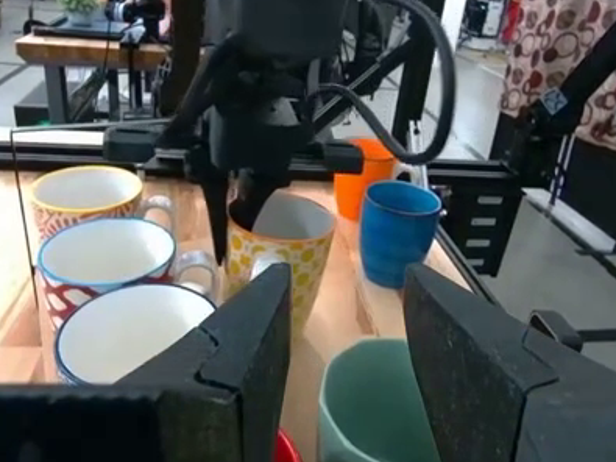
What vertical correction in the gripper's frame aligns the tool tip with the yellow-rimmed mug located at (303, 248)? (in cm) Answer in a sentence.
The gripper's vertical error to the yellow-rimmed mug located at (303, 248), expressed in its own frame, is 10.3 centimeters down.
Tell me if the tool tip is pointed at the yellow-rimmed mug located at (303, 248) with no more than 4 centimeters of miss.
No.
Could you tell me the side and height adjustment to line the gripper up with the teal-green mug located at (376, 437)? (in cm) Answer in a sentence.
Jog 3.1 centimeters to the right and 19.0 centimeters down.
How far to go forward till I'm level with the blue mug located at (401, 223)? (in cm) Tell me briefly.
40.1 centimeters from the fingertips.
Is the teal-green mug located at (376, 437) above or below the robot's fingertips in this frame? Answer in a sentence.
The teal-green mug located at (376, 437) appears below the robot's fingertips in the frame.
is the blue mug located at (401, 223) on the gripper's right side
Yes.
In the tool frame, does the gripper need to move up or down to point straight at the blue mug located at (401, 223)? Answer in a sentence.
For pointing at the blue mug located at (401, 223), the required vertical shift in the end effector's frame is down.
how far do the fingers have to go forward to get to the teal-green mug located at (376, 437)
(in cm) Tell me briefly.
Still 14.7 centimeters.
